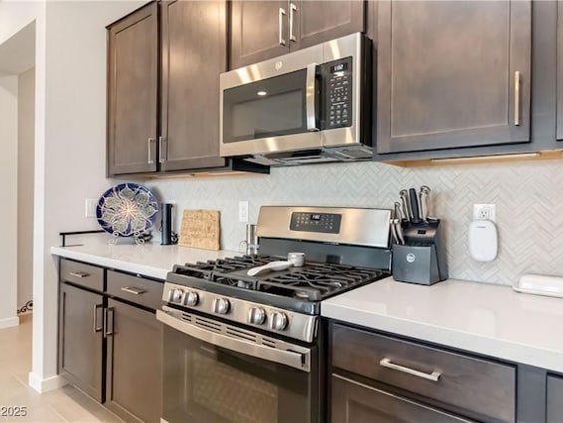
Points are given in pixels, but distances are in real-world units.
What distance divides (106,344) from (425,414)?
5.80 feet

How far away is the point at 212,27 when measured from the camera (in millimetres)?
1996

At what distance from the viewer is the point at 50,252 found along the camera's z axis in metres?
2.49

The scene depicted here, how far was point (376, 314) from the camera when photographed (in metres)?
1.05

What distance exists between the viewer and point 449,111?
4.12 ft

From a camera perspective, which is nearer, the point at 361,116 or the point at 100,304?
the point at 361,116

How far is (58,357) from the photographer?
250cm

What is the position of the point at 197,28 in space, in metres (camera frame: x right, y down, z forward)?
(-0.47, -1.03, 2.09)

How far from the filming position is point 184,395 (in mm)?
1554

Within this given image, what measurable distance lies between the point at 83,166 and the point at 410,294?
241 centimetres

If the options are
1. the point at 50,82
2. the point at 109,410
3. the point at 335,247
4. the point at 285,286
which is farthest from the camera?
the point at 50,82

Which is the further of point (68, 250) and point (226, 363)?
point (68, 250)

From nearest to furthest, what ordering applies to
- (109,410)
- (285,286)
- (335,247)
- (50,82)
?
1. (285,286)
2. (335,247)
3. (109,410)
4. (50,82)

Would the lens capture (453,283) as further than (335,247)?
No

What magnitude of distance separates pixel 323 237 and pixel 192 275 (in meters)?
0.63

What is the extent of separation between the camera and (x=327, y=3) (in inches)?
61.1

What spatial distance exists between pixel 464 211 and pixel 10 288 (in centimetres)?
425

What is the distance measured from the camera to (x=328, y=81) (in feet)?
4.89

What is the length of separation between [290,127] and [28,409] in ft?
7.50

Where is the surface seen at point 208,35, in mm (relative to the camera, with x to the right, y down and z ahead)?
(-396, -954, 2018)

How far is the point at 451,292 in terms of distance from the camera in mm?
1300

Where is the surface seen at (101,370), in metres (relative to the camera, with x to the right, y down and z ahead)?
(-1.01, 0.89, 2.10)

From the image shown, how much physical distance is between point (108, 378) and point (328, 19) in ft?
7.01
